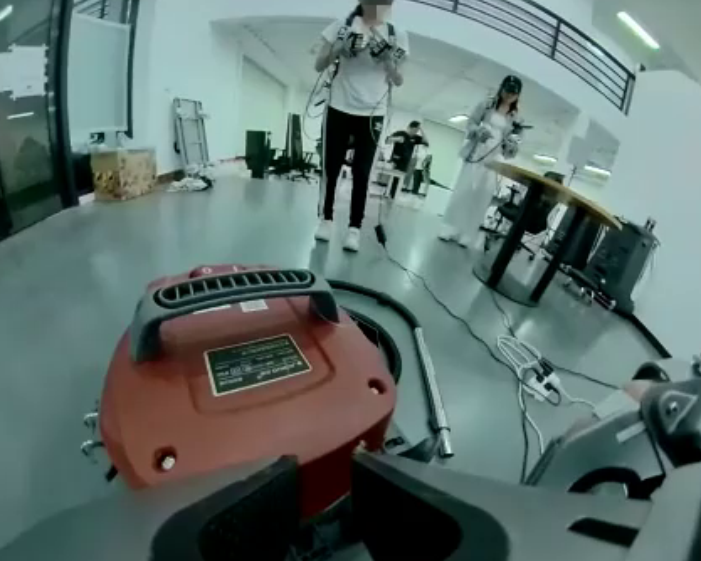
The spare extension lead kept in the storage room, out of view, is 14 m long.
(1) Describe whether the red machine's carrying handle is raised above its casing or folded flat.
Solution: The handle is raised above the casing.
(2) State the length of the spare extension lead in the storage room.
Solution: 14 m.
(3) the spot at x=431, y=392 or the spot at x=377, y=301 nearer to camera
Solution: The spot at x=431, y=392
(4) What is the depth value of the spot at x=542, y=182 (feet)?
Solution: 4.0 feet
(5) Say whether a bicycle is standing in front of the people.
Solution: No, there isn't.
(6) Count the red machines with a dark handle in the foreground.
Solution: One.
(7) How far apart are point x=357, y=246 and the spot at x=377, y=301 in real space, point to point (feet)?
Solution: 2.1 feet
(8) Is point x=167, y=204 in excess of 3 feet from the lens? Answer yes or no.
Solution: Yes
